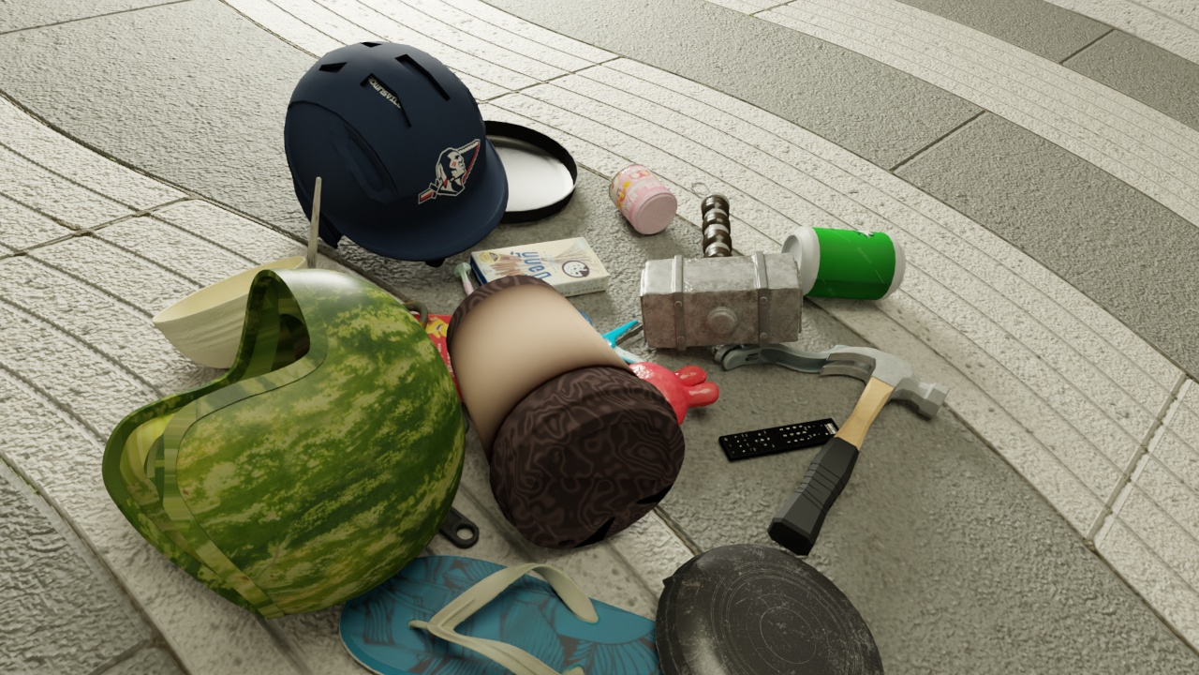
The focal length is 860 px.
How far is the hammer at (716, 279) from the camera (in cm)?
106.2
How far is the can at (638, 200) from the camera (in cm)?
114.6
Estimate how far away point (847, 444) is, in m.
0.864
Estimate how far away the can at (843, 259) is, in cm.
109.5
